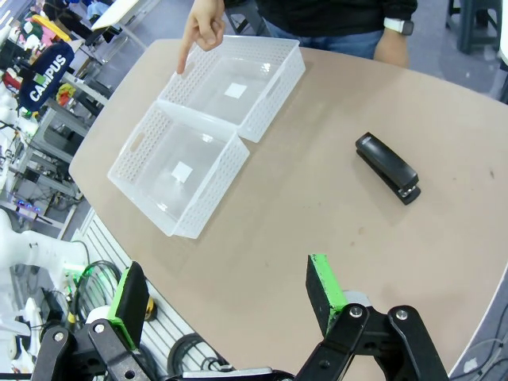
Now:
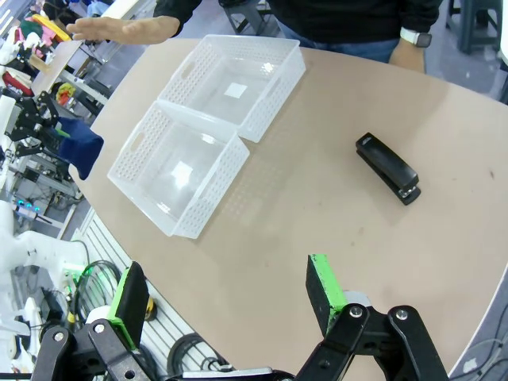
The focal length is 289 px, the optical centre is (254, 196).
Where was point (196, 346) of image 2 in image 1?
[196, 346]
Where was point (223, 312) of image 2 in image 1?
[223, 312]
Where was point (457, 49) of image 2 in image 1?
[457, 49]
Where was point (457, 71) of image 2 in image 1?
[457, 71]
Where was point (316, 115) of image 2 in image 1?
[315, 115]
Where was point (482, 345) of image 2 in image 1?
[482, 345]
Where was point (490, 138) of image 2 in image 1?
[489, 138]
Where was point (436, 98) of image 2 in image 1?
[435, 97]
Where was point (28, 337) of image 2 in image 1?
[28, 337]
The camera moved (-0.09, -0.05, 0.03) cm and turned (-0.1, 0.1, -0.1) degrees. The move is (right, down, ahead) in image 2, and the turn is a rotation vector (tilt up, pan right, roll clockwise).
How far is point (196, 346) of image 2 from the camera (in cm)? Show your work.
Same point in image 1: (196, 346)
Lens distortion: too large to triangulate
Depth by eye ≈ 59.5 cm
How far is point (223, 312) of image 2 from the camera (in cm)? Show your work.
Same point in image 1: (223, 312)
Lens distortion: too large to triangulate
Depth by eye ≈ 44.9 cm
